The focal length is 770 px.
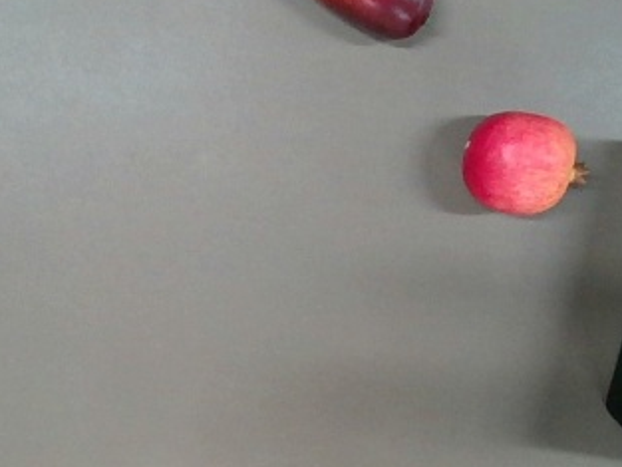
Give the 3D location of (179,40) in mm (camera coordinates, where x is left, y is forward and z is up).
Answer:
(101, 596, 147)

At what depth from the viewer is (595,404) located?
0.640 meters

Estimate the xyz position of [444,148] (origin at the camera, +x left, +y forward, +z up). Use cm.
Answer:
(-10.2, 61.2, 6.5)

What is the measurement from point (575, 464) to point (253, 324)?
29.2 centimetres

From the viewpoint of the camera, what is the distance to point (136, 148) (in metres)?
0.602

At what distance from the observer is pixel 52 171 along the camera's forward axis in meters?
0.601

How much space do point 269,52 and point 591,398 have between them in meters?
0.381

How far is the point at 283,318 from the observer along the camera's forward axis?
0.621m

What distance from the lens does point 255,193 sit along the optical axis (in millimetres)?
610

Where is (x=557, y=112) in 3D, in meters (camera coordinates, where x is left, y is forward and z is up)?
(-0.188, 0.614, 0.092)

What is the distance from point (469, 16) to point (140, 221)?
0.298 m

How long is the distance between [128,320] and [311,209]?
17.3cm

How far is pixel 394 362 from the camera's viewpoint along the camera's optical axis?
24.74 inches

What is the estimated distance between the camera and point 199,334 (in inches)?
24.39

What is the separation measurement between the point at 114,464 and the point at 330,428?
18.5 centimetres

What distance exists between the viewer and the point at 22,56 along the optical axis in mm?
591

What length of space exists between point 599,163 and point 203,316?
33.3 centimetres

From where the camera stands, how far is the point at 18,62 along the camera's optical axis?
591 millimetres

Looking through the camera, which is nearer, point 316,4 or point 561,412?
point 316,4
